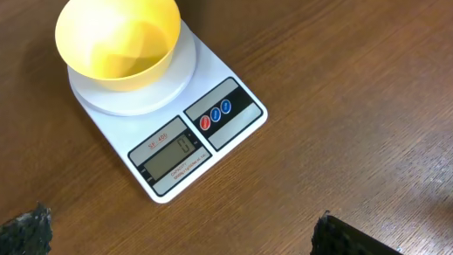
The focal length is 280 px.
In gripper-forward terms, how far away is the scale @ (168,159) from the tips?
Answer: approximately 6.8 inches
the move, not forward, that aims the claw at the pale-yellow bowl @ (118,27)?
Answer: left: 3.0 inches, up: 1.3 inches
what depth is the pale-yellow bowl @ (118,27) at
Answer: approximately 12.4 inches
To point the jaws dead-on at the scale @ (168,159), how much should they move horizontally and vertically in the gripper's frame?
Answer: left: 0.7 inches, down: 3.3 inches
